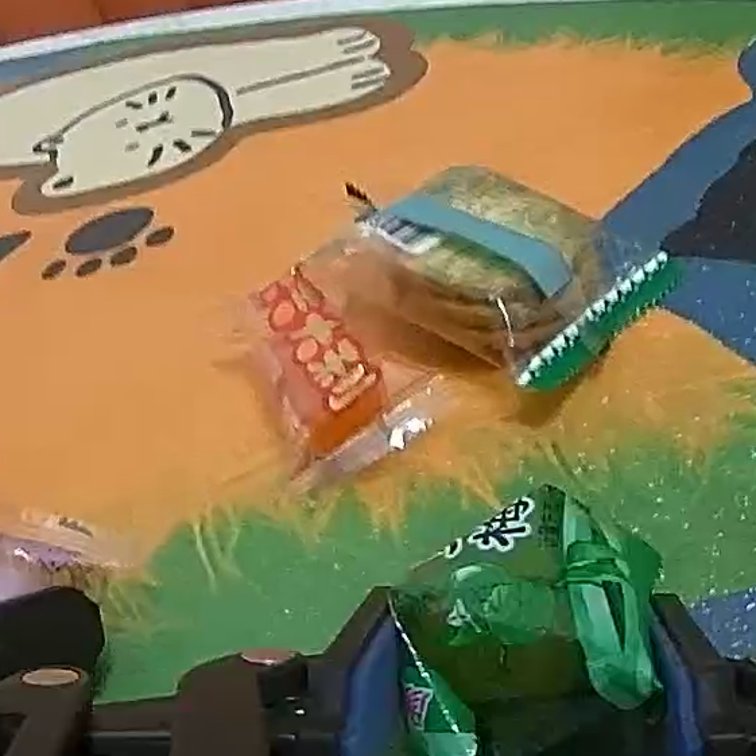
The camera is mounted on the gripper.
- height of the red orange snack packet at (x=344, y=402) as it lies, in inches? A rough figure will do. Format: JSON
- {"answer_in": 1}
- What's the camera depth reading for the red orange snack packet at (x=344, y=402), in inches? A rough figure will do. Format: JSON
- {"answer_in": 9}
